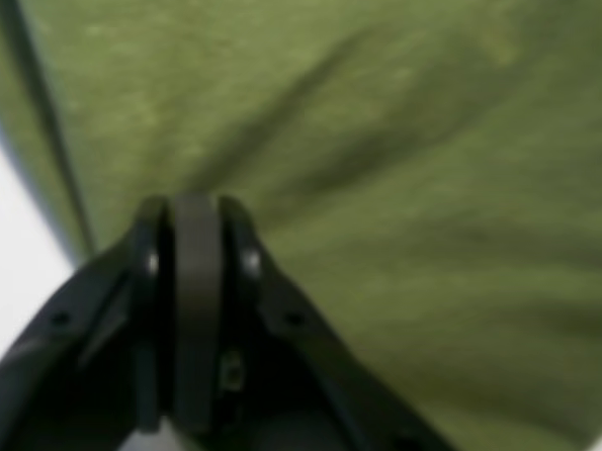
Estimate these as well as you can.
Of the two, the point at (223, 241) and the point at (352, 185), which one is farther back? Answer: The point at (352, 185).
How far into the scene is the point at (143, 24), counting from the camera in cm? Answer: ~15 centimeters.
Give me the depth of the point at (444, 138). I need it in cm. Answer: ~17 centimeters.
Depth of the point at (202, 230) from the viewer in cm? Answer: ~10 centimeters.
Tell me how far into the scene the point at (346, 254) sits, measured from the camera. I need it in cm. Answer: ~15 centimeters.
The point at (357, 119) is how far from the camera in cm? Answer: ~16 centimeters.
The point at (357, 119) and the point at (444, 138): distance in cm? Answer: ~3 centimeters.
